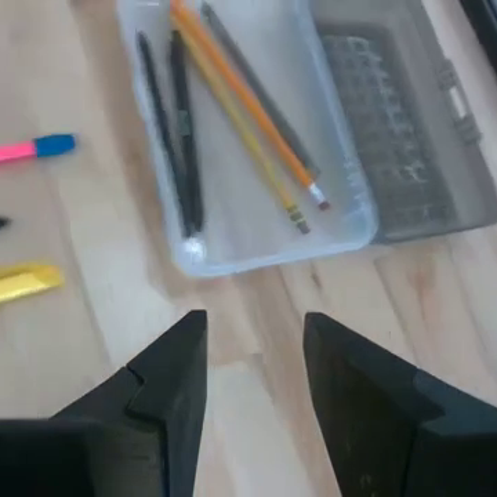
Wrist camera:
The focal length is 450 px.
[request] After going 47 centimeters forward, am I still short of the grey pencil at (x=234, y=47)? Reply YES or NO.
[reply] NO.
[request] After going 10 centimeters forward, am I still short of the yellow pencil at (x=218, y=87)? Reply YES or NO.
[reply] YES.
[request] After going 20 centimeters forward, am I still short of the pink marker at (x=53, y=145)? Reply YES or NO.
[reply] NO.
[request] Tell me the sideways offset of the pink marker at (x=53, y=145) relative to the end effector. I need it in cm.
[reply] left by 10
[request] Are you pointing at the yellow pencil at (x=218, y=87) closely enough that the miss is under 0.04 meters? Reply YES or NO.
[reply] NO.
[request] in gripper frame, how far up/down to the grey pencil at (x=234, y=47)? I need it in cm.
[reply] up by 8
